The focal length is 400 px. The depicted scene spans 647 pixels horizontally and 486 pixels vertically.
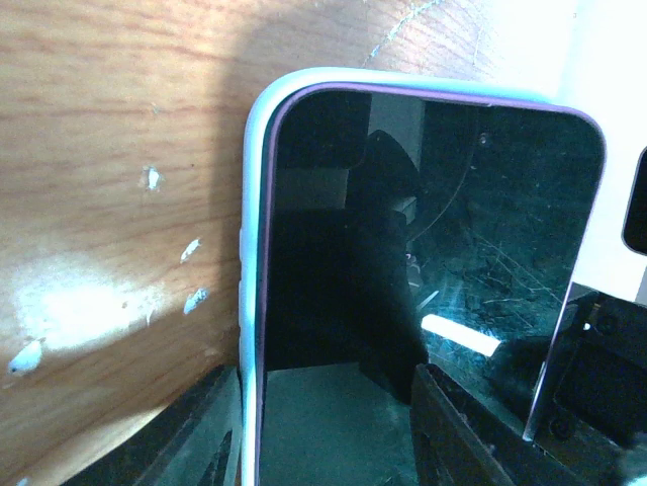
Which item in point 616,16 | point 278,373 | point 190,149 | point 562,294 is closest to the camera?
point 190,149

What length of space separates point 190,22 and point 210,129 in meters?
0.018

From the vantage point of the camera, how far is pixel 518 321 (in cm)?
12.3

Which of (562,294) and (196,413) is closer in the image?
(196,413)

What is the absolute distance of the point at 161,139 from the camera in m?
0.067

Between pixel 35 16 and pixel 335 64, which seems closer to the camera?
pixel 35 16

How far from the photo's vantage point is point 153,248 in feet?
0.233

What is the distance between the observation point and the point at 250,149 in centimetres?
8.1

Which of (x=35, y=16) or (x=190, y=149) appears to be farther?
(x=190, y=149)

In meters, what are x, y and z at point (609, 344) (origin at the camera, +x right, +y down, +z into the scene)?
(0.108, 0.037, 0.146)

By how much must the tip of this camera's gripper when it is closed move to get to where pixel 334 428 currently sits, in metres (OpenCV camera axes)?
(0.002, 0.015, 0.012)

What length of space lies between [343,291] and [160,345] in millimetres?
43

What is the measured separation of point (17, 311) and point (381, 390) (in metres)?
0.088

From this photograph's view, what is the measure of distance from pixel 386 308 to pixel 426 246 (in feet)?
0.064

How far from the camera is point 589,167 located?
0.348 feet

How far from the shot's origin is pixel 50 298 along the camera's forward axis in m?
0.058

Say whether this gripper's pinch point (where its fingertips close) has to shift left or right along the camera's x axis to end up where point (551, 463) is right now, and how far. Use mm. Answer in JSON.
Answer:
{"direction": "right", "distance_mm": 30}

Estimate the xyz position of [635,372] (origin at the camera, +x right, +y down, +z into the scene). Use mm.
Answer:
(112, 45, 139)

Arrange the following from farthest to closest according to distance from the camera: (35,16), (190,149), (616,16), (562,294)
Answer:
(616,16)
(562,294)
(190,149)
(35,16)

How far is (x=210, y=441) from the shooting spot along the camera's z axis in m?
0.074

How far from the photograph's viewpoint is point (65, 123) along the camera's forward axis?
0.180ft

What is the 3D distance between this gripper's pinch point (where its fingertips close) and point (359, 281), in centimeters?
2.7

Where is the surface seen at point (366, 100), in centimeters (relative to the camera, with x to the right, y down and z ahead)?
(1.0, -3.1, 8.6)

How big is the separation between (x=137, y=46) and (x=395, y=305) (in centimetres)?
8.1

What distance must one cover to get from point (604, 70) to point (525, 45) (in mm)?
341

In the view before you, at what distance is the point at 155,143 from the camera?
0.067 meters

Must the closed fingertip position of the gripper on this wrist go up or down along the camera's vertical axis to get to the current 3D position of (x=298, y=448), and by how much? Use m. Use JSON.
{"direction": "down", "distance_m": 0.019}
